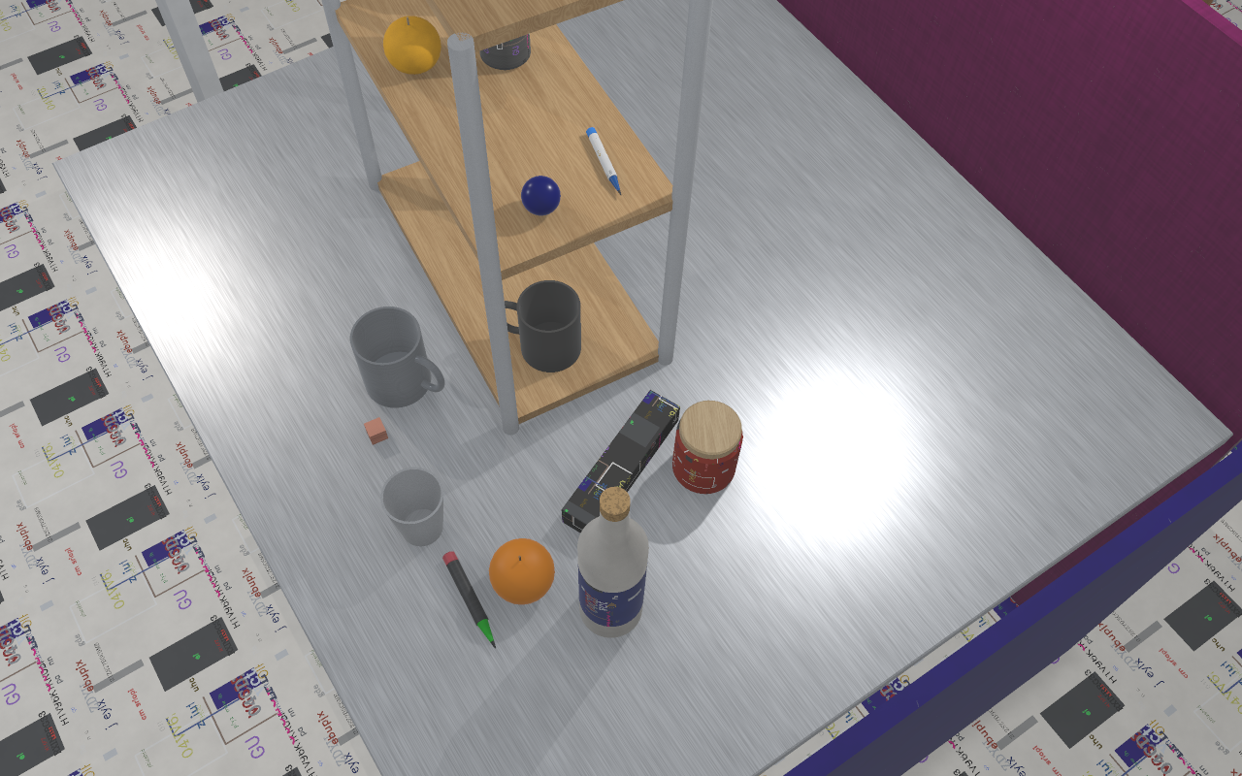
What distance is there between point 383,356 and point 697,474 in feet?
1.515

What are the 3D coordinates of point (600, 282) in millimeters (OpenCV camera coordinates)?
(-29, -147, 1587)

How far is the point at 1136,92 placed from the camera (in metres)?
1.372

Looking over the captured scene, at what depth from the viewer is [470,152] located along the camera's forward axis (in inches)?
40.16

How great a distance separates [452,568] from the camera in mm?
1366

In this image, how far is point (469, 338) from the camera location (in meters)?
1.535

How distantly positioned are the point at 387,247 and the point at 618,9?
1.989 ft

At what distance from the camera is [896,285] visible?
1.615 metres

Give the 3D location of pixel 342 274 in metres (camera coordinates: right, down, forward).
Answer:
(-0.395, -0.162, 1.606)

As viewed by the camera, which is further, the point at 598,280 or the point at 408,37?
the point at 598,280

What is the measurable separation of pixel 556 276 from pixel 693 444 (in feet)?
1.217

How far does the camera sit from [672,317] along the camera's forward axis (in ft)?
4.728

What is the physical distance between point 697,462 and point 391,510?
37.2cm

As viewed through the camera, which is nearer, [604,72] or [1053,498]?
[1053,498]

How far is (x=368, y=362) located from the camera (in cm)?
140.6

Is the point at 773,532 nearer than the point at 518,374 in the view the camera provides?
Yes

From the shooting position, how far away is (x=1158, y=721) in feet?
6.831
